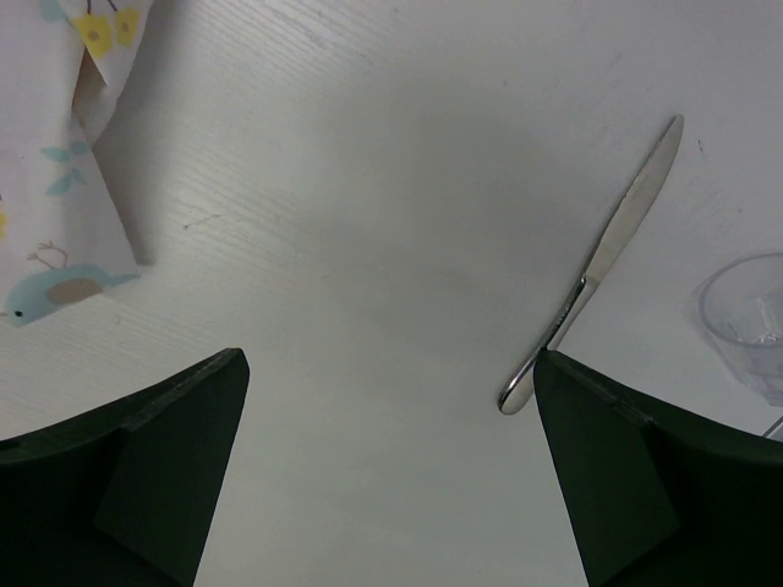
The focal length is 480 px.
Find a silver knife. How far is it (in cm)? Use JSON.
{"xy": [640, 196], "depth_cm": 25.2}
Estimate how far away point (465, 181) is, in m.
0.244
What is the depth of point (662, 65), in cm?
22.8
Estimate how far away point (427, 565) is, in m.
0.352
